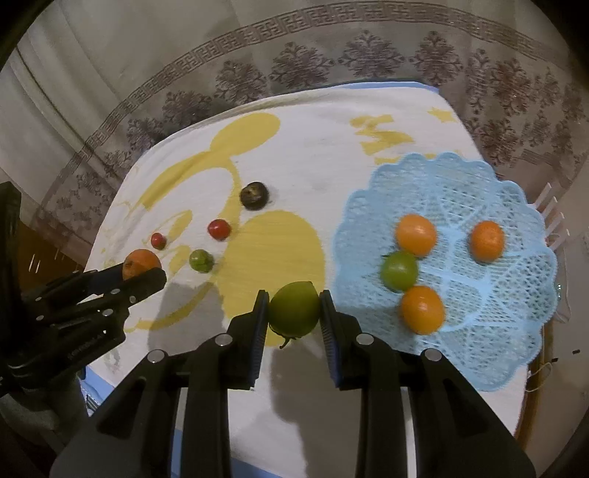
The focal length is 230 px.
Estimate the distance that separates the dark brown wrinkled fruit seen at (254, 195) and the green fruit seen at (399, 271). Answer in cm. -> ~19.1 centimetres
i wonder if the dark brown wrinkled fruit seen at (254, 195) is wider than 2.4 centimetres
(Y/N) -> Y
Which is further off, the dark brown wrinkled fruit seen at (254, 195) or the green fruit seen at (399, 271)? -> the dark brown wrinkled fruit
